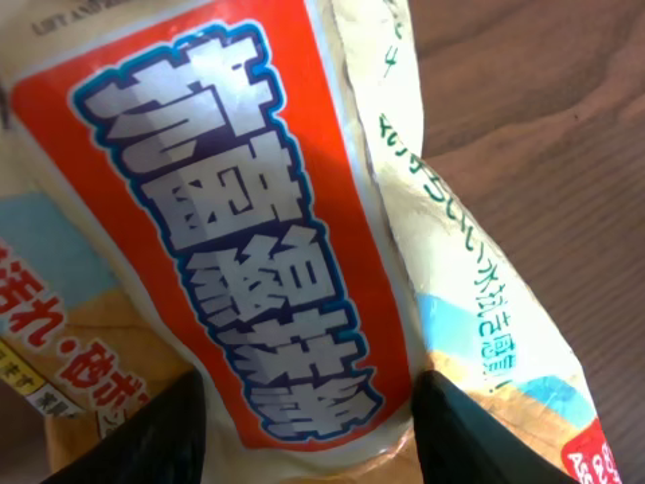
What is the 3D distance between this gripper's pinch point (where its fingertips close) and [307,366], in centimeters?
2.4

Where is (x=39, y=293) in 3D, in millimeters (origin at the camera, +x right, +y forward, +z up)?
(-44, 65, -8)

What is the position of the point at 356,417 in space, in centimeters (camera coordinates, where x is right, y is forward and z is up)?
(0.6, 8.2, -3.3)

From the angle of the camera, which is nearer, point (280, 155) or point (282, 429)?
point (280, 155)

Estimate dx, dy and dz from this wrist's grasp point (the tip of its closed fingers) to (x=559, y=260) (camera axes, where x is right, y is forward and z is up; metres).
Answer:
(0.085, 0.054, 0.028)

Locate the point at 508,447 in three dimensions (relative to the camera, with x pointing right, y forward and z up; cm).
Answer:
(2.6, 6.3, -2.9)

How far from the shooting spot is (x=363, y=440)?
8.6 cm

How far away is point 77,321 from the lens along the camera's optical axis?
2.69 inches

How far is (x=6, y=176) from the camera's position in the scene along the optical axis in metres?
0.06

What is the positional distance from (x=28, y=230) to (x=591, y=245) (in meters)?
0.17

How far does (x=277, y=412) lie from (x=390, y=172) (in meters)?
0.05

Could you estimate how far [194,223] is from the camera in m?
0.06

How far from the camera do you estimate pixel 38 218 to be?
0.200 ft

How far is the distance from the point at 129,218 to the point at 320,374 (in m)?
0.04

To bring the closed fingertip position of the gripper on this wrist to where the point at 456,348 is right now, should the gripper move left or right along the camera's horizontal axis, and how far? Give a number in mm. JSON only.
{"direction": "right", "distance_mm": 30}

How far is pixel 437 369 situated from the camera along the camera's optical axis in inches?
3.19

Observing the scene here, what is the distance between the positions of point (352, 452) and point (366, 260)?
0.04 m

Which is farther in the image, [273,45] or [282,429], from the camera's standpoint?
[282,429]

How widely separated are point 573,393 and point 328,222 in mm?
70

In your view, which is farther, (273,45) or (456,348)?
(456,348)

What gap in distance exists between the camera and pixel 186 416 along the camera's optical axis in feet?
0.25

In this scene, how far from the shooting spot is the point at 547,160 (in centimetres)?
14.7

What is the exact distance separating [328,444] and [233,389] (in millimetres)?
23

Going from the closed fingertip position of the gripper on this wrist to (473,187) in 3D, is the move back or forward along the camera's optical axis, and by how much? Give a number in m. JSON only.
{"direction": "forward", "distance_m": 0.042}

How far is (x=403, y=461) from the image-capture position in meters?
0.09
